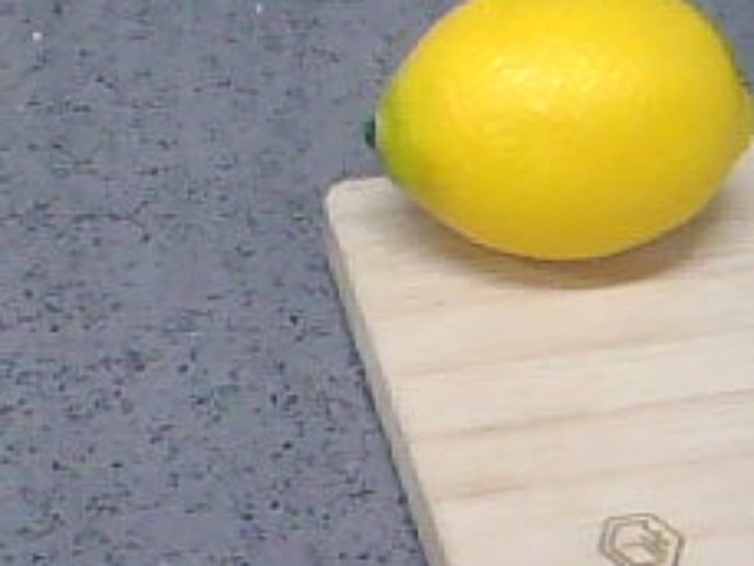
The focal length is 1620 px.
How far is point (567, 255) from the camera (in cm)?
38.2
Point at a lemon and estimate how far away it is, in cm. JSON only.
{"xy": [571, 116], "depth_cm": 35.7}
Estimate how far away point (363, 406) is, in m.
0.386
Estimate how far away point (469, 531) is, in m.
0.332
